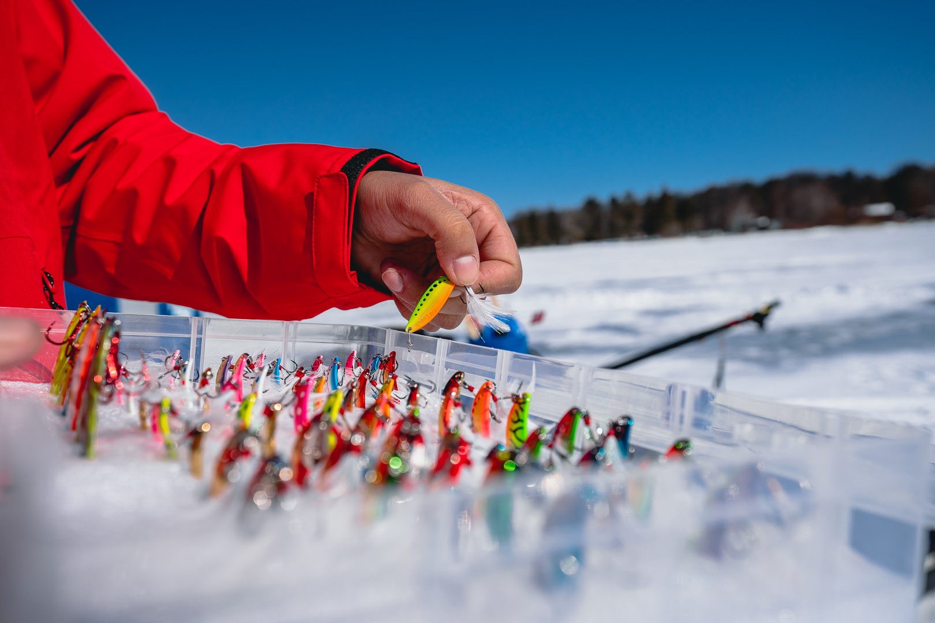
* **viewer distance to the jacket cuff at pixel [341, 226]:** 53.5 cm
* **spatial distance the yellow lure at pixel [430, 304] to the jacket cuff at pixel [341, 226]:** 12.2 cm
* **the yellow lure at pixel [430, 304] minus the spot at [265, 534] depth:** 26.7 cm
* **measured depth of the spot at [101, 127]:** 65.8 cm
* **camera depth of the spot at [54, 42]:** 62.5 cm
